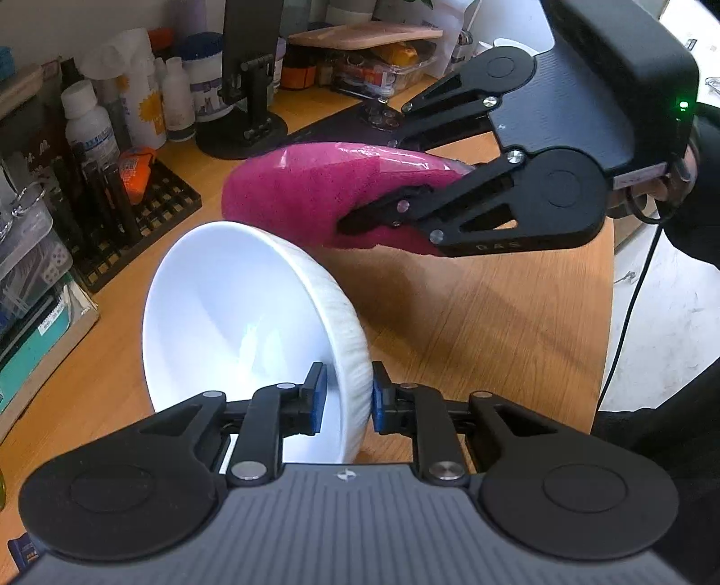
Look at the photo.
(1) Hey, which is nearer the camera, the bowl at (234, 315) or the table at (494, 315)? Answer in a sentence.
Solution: Comparing the bowl at (234, 315) and the table at (494, 315), the smaller distance from the camera belongs to the bowl.
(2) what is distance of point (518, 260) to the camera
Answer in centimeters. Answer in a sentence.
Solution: The depth of point (518, 260) is 26.4 centimeters.
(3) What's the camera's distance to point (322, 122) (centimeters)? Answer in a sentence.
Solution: The depth of point (322, 122) is 31.6 centimeters.
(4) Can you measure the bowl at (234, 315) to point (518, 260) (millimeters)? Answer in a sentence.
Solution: As the crow flies, the bowl at (234, 315) to point (518, 260) is 278 millimeters.
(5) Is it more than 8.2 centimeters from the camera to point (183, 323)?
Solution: Yes.
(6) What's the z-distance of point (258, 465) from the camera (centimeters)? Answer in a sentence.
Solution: Relative to the camera, point (258, 465) sits at a depth of 5.4 centimeters.
